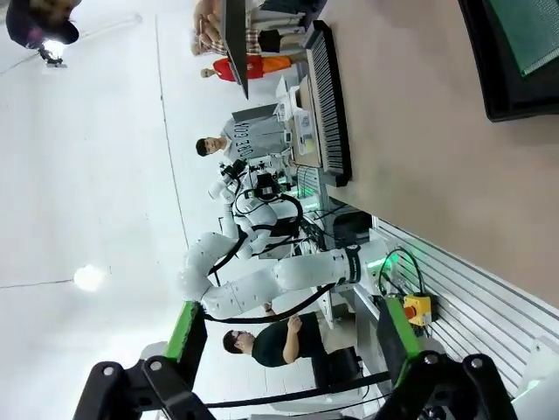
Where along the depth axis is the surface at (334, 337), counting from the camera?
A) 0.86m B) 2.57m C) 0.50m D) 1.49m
B
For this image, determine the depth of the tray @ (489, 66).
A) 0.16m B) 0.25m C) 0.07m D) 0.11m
B
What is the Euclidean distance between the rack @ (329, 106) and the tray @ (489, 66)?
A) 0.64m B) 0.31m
A
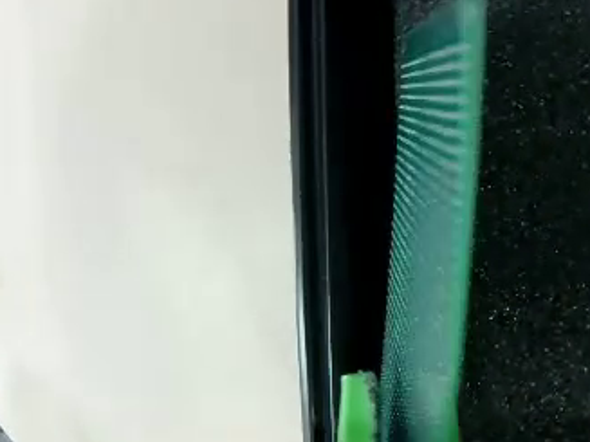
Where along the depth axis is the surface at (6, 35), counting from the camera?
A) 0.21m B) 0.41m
B
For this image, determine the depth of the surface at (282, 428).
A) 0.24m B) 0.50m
A
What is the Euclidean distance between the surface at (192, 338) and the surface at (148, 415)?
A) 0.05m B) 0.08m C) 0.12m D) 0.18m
B
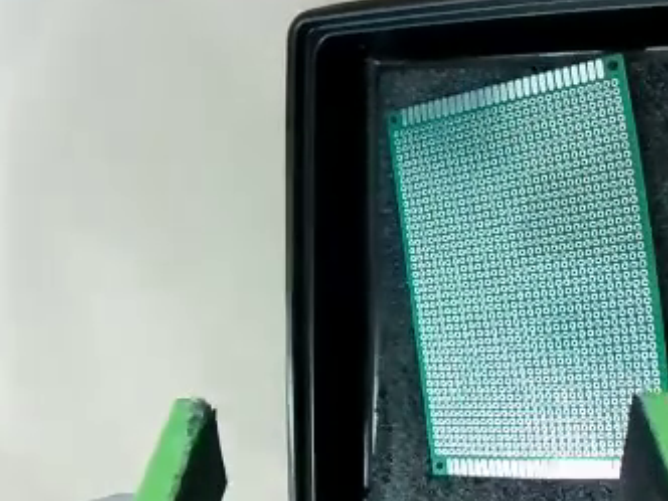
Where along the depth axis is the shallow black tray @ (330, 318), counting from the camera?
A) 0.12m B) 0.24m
B
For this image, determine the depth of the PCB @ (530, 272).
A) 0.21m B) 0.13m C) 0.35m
A
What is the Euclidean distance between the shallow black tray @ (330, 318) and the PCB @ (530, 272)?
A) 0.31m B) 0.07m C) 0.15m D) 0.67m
B
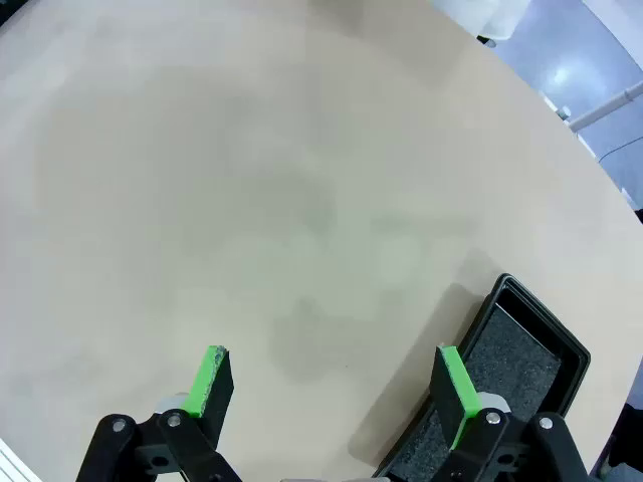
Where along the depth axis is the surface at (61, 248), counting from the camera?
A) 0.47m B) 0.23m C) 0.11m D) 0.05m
B
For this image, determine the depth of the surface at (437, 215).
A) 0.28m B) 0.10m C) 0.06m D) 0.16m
A
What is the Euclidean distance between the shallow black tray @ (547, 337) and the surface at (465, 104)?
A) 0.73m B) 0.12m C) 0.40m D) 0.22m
D
